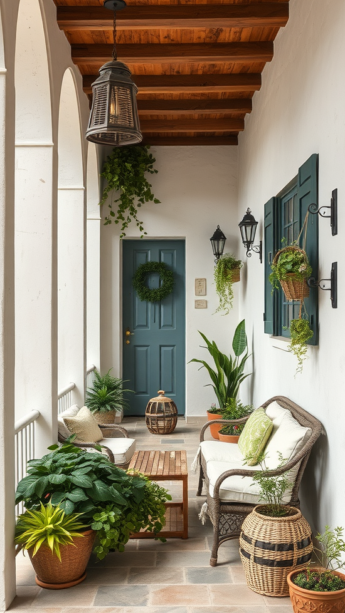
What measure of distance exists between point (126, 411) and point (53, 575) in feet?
15.0

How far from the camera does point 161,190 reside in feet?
23.7

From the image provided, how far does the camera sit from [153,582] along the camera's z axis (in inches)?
115

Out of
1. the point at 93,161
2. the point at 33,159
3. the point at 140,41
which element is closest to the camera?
the point at 33,159

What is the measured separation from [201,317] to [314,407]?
3975mm

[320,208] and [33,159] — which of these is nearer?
[320,208]

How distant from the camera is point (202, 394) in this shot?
23.6 ft

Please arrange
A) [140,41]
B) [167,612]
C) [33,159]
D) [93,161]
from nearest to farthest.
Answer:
[167,612] < [33,159] < [140,41] < [93,161]

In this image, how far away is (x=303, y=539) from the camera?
8.97ft

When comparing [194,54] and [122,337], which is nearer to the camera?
[194,54]

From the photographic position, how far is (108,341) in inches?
281

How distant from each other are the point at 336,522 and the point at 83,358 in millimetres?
3024

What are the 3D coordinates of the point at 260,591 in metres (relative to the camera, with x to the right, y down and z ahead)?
(0.42, 1.36, 2.77)

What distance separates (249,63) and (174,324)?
3.34 meters

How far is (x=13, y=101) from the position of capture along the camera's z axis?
2.78 meters

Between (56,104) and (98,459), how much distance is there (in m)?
2.34

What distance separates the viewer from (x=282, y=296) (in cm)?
444

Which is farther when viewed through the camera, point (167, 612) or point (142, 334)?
point (142, 334)

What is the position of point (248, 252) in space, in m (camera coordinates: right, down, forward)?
(0.77, -0.55, 5.91)

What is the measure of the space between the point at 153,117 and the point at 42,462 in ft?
15.0

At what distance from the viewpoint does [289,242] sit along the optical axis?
426 centimetres

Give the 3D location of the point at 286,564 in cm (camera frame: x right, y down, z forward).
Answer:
(53, 120, 269)

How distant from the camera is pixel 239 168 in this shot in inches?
279
